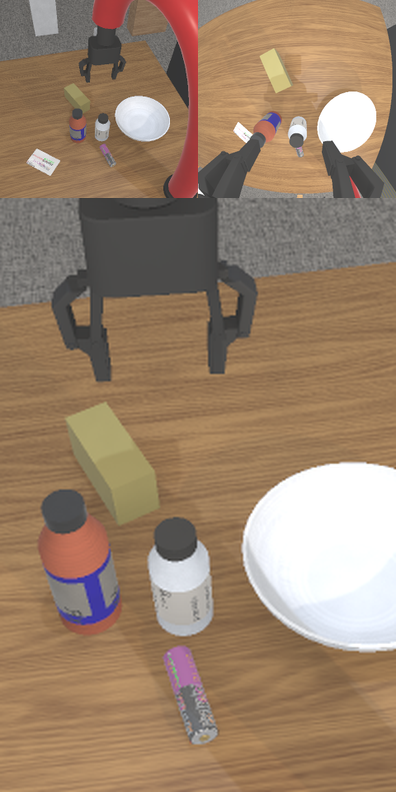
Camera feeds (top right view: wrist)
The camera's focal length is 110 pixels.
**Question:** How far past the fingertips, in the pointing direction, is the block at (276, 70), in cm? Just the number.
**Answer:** 15.3

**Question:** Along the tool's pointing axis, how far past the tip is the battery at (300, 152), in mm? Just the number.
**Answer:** 178

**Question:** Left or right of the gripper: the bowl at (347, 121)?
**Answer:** right

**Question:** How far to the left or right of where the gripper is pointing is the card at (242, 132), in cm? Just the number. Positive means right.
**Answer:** -19.1

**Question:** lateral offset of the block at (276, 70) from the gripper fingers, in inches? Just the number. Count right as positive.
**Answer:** -1.8

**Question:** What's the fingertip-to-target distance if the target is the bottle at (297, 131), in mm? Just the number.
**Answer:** 124

